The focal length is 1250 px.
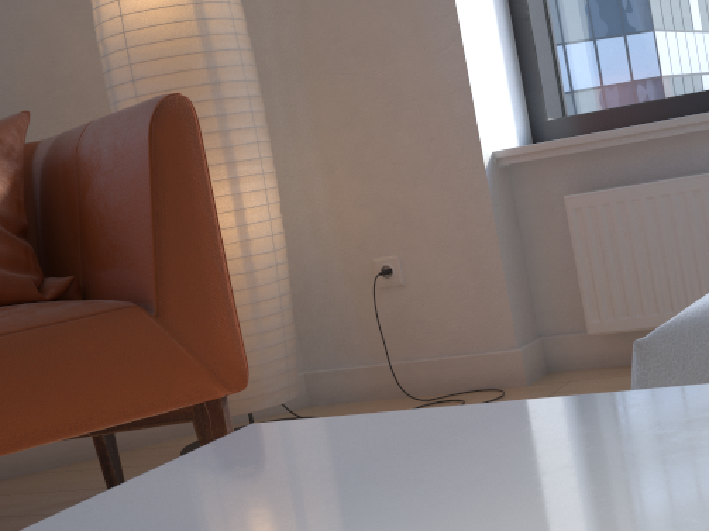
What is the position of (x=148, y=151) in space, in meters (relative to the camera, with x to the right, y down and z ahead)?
(-0.35, -0.19, 2.19)

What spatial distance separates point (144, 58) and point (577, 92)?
1231 mm

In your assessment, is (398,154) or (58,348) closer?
(58,348)

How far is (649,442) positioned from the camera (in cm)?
56

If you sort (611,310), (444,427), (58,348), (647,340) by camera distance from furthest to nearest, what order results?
1. (611,310)
2. (58,348)
3. (647,340)
4. (444,427)

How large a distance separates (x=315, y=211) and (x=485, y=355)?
2.01ft

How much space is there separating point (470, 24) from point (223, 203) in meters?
0.79

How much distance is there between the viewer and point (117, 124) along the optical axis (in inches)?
92.3

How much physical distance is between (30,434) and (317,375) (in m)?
1.44

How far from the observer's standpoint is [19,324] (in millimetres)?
2110

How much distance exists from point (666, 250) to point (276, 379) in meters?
0.98

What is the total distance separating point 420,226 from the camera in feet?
10.6

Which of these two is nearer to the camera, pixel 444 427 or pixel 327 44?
pixel 444 427

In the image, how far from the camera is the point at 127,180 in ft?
7.38

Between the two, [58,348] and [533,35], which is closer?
[58,348]

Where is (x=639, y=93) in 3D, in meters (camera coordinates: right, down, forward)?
(0.78, -0.47, 3.37)

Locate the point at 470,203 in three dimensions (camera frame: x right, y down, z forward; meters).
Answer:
(0.29, -0.16, 3.16)

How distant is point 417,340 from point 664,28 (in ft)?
3.50

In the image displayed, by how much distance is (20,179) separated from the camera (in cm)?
258

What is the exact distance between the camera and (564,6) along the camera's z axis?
3.44 metres

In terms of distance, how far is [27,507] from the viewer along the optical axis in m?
2.89

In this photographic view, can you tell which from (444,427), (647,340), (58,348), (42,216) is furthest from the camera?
(42,216)

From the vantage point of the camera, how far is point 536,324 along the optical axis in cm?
328
